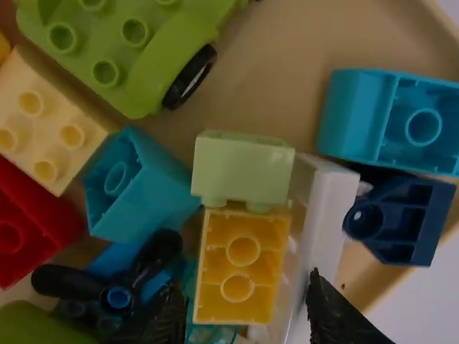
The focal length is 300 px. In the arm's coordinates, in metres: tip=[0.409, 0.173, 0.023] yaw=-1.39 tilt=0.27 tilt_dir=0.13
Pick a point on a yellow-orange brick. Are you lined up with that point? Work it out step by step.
Yellow-orange brick: at (239, 287)
Spot straight below the gripper: (240, 278)
Gap right in the picture ~ -0.001 m
Gap up in the picture ~ -0.004 m
Picture right, in the arm's axes = (cos(yaw), sin(yaw)) = (cos(-1.39), sin(-1.39)) = (0.180, -0.984)
Picture up, in the arm's axes = (-sin(yaw), cos(yaw)) = (0.984, 0.180)
Move = gap right * picture right + gap up * picture up = -0.001 * (0.180, -0.984) + (-0.004) * (0.984, 0.180) = (-0.004, 0.000) m
New position = tip + move = (0.409, 0.173) + (-0.004, 0.000) = (0.405, 0.173) m
Distance to move = sqrt((-0.004)**2 + 0.000**2) = 0.004 m
Lined up (within 0.02 m)? 0.004 < 0.02, so yes
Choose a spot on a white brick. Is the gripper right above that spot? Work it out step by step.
White brick: at (333, 222)
Spot straight below the gripper: (240, 278)
Gap right in the picture ~ 0.030 m
Gap up in the picture ~ 0.023 m
Picture right, in the arm's axes = (cos(yaw), sin(yaw)) = (cos(-1.39), sin(-1.39)) = (0.180, -0.984)
Picture up, in the arm's axes = (-sin(yaw), cos(yaw)) = (0.984, 0.180)
Move = gap right * picture right + gap up * picture up = 0.030 * (0.180, -0.984) + 0.023 * (0.984, 0.180) = (0.028, -0.025) m
New position = tip + move = (0.409, 0.173) + (0.028, -0.025) = (0.437, 0.148) m
Distance to move = sqrt(0.028**2 + (-0.025)**2) = 0.038 m
Lined up (within 0.02 m)? 0.038 >= 0.02, so no
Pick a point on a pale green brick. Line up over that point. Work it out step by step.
Pale green brick: at (243, 170)
Spot straight below the gripper: (240, 278)
Gap right in the picture ~ 0.001 m
Gap up in the picture ~ 0.039 m
Picture right, in the arm's axes = (cos(yaw), sin(yaw)) = (cos(-1.39), sin(-1.39)) = (0.180, -0.984)
Picture up, in the arm's axes = (-sin(yaw), cos(yaw)) = (0.984, 0.180)
Move = gap right * picture right + gap up * picture up = 0.001 * (0.180, -0.984) + 0.039 * (0.984, 0.180) = (0.039, 0.006) m
New position = tip + move = (0.409, 0.173) + (0.039, 0.006) = (0.448, 0.179) m
Distance to move = sqrt(0.039**2 + 0.006**2) = 0.039 m
Lined up before moving (within 0.02 m)? 0.039 >= 0.02, so no
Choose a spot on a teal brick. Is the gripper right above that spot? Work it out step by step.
Teal brick: at (401, 121)
Spot straight below the gripper: (240, 278)
Gap right in the picture ~ 0.061 m
Gap up in the picture ~ 0.055 m
Picture right, in the arm's axes = (cos(yaw), sin(yaw)) = (cos(-1.39), sin(-1.39)) = (0.180, -0.984)
Picture up, in the arm's axes = (-sin(yaw), cos(yaw)) = (0.984, 0.180)
Move = gap right * picture right + gap up * picture up = 0.061 * (0.180, -0.984) + 0.055 * (0.984, 0.180) = (0.065, -0.050) m
New position = tip + move = (0.409, 0.173) + (0.065, -0.050) = (0.474, 0.123) m
Distance to move = sqrt(0.065**2 + (-0.050)**2) = 0.082 m
Lined up (within 0.02 m)? 0.082 >= 0.02, so no
